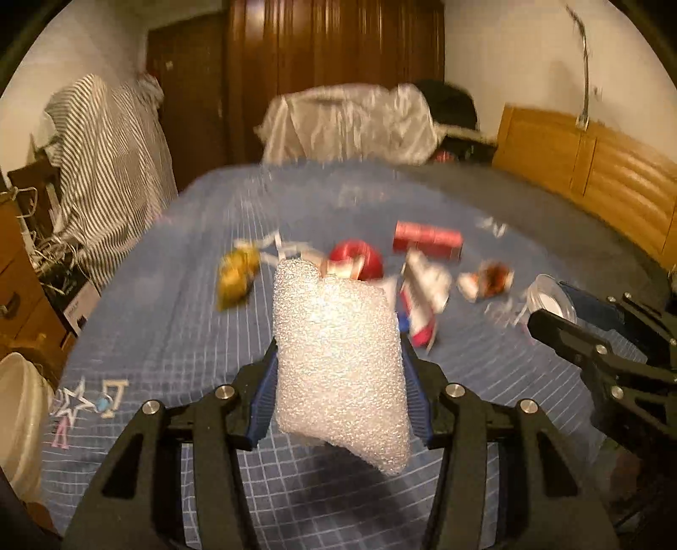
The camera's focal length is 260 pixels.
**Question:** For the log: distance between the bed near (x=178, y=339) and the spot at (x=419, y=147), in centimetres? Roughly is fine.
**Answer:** 166 cm

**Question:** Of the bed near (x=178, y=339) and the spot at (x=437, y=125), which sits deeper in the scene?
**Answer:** the spot at (x=437, y=125)

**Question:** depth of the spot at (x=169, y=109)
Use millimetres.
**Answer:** 1634 mm

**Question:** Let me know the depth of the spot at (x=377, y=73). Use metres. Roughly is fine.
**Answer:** 1.62 m

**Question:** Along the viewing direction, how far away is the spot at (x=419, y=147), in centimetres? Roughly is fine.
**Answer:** 145 cm

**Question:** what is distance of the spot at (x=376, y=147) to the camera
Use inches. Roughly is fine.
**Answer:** 57 in

